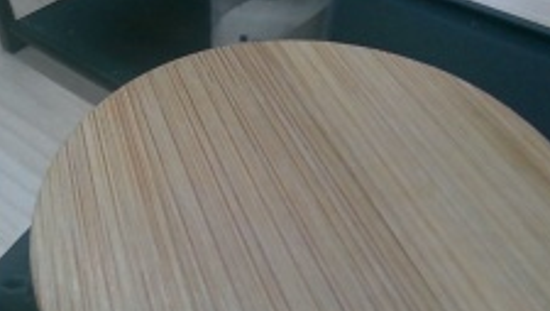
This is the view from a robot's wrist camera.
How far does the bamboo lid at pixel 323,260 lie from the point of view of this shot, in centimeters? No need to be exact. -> 7 centimeters
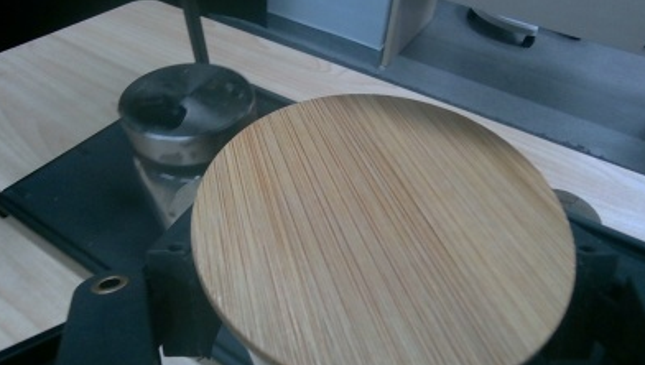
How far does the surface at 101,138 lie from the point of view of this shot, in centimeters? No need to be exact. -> 27 centimeters
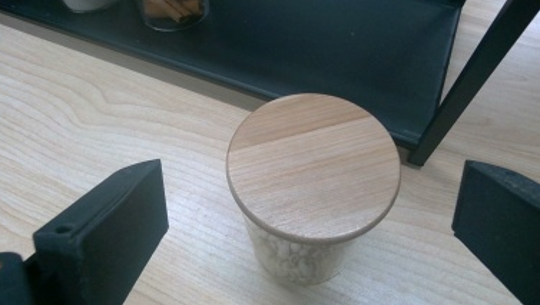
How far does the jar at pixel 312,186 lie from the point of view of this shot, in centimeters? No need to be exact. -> 11 centimeters
